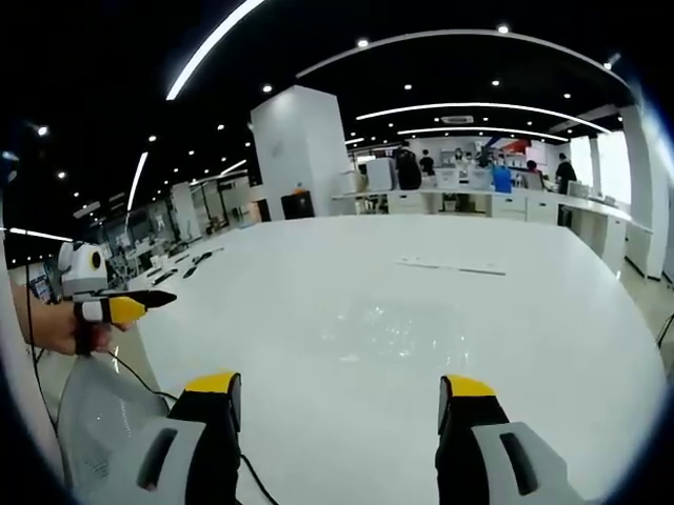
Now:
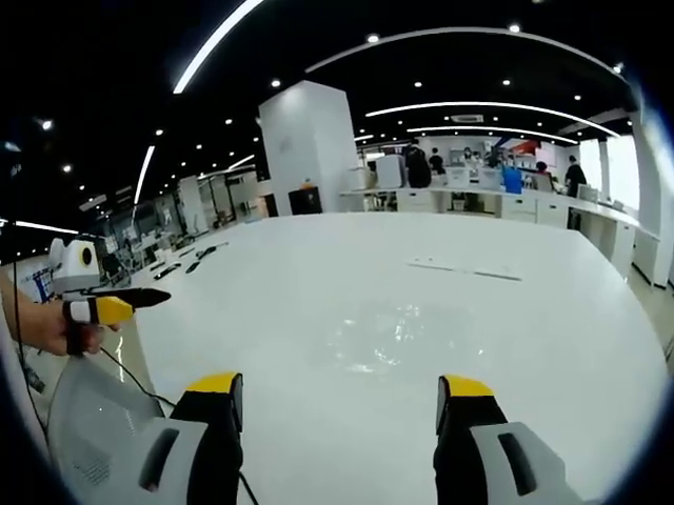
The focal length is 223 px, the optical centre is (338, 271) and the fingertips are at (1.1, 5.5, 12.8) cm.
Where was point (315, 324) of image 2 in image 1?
[310, 324]
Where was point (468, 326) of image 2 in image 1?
[457, 323]
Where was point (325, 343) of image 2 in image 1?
[319, 343]
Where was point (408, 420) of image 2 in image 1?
[402, 412]
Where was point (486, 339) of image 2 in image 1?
[475, 335]
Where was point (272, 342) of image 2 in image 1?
[270, 341]
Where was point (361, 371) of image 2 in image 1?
[356, 369]
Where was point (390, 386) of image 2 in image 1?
[385, 383]
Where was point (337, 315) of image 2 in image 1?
[330, 315]
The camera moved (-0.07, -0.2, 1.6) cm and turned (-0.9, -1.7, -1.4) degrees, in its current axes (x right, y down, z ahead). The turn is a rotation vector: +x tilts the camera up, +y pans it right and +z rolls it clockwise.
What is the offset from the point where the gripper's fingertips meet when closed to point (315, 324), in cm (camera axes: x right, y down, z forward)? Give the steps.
In image 1: (310, 324)
Lens distortion: small
Without the rotation = (310, 324) rotated by (0.9, 1.7, 1.4) degrees = (316, 320)
Shift in y = 320 - 324 = -4 px, too small to triangulate
Depth ≈ 37.3 cm
Right of the camera ≈ -3.9 cm
Down from the camera ≈ 9.2 cm
Offset = (right, down, depth) - fingertips = (-3.9, 9.2, 37.3) - (1.1, 5.5, 12.8) = (-5.0, 3.7, 24.5) cm
Would closing now pinch that exact spot? no
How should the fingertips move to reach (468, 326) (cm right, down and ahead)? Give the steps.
In image 1: (457, 323)
Lens distortion: too large to triangulate
Depth ≈ 29.5 cm
Right of the camera ≈ 20.1 cm
Down from the camera ≈ 8.6 cm
Offset = (right, down, depth) - fingertips = (20.1, 8.6, 29.5) - (1.1, 5.5, 12.8) = (19.0, 3.1, 16.7) cm
Would closing now pinch that exact spot? no
